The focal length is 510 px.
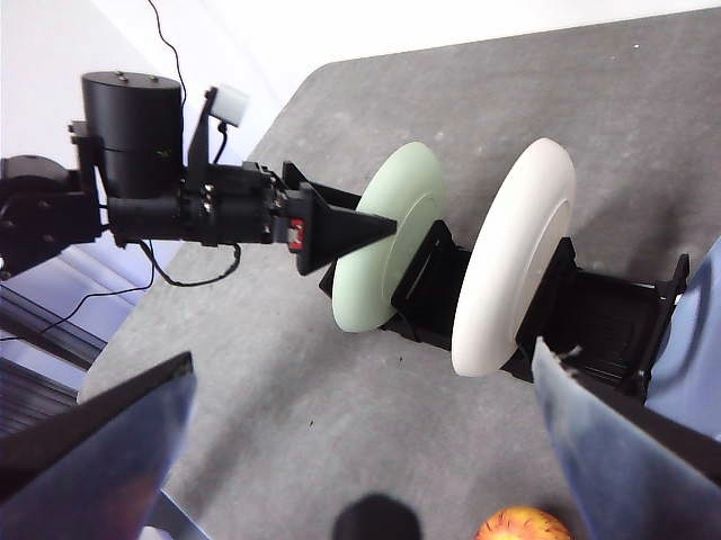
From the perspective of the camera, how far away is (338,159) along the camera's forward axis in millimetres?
815

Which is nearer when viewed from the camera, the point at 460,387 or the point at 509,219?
the point at 509,219

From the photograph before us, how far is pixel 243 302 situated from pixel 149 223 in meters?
0.41

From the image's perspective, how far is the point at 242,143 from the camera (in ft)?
4.49

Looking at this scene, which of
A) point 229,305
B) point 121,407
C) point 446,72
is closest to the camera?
point 121,407

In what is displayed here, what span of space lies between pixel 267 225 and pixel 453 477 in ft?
1.01

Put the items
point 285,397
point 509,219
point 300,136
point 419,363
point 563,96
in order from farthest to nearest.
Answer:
1. point 300,136
2. point 563,96
3. point 285,397
4. point 419,363
5. point 509,219

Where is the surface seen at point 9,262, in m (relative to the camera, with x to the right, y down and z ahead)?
(-0.218, -0.003, 0.308)

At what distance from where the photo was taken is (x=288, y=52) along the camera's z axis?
1.08 meters

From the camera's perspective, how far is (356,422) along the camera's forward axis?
522 millimetres

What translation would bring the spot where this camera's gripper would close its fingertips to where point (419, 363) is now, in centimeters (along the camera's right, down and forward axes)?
(5.2, 7.4, 39.4)

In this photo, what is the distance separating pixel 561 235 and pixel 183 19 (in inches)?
43.23

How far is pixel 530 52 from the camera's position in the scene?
71.8 centimetres

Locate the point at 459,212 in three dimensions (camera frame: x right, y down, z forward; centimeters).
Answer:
(10.9, -6.9, 61.8)

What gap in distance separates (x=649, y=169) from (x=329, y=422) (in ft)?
1.73

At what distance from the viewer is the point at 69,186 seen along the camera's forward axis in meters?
0.33

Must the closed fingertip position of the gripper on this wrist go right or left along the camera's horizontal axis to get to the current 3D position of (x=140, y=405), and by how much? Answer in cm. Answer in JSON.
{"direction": "left", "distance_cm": 4.0}

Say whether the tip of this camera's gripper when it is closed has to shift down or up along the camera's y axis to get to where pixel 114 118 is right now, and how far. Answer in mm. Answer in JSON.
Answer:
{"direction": "up", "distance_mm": 115}

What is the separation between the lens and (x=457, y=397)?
48.4 centimetres

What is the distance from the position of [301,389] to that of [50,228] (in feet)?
1.11

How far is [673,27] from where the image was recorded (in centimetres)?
60.2

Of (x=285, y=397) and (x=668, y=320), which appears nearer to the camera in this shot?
(x=668, y=320)

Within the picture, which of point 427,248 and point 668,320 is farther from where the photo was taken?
point 427,248

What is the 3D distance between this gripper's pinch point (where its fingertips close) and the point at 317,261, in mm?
247

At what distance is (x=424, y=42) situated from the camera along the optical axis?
2.845 feet

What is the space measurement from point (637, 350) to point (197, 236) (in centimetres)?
35.5

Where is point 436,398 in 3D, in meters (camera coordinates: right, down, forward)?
(0.065, 0.127, 0.494)
